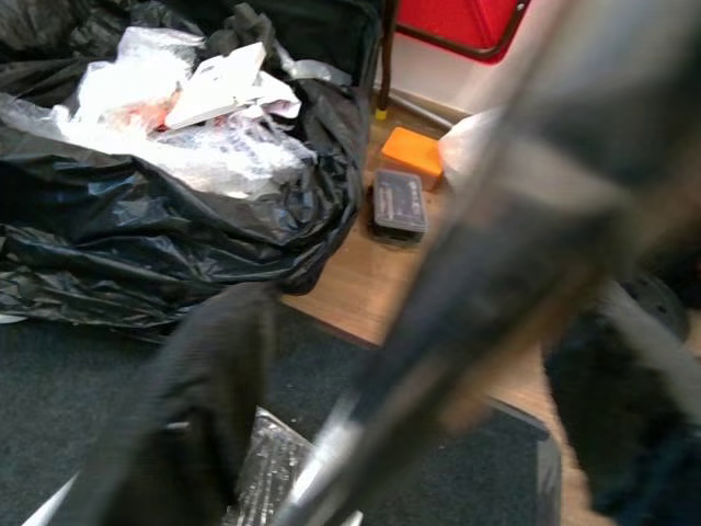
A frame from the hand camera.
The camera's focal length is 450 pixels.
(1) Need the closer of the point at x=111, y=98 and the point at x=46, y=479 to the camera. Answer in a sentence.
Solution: It looks like the point at x=46, y=479 is nearer.
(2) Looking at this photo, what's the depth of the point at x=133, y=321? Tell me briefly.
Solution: 45 cm from the camera.
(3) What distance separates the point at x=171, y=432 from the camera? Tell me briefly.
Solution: Depth: 6 cm.
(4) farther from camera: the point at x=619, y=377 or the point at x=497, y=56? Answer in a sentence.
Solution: The point at x=497, y=56 is deeper.
